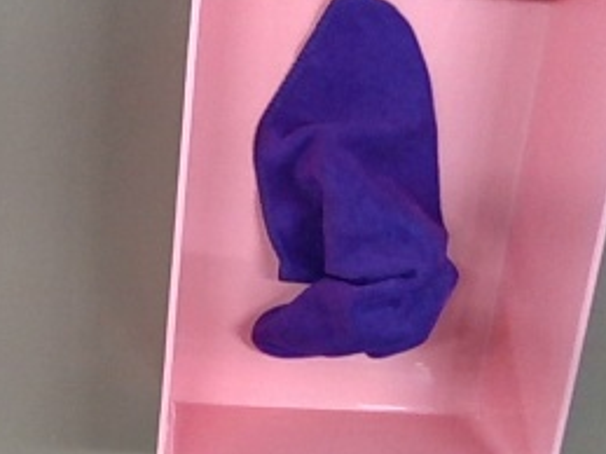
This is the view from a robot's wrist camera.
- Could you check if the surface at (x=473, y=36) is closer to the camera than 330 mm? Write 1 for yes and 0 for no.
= 0
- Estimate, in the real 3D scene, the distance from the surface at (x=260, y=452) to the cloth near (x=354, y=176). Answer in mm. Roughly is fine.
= 187
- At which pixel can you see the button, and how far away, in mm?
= Not visible.
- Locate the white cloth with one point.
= Not visible.
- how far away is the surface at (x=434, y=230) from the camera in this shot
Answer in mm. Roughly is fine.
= 580
